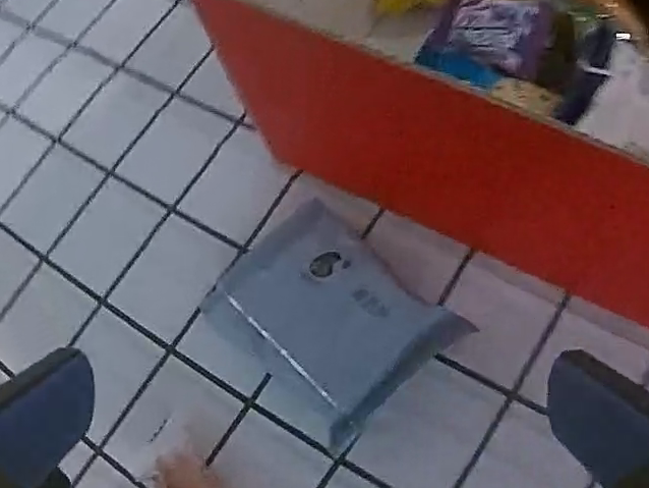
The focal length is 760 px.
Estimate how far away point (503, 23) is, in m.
0.26
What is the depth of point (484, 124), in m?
0.18
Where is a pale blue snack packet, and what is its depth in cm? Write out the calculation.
Pixel: (326, 317)
Edge pixels: (271, 374), (384, 267)
Size in pixels = √((384 − 271)² + (374 − 267)²) = 156 px
True size ≈ 5.2 cm
Depth = focal length × true size / size in pixels = 760 × 5.2 / 156 = 25.3 cm
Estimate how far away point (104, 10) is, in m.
0.38
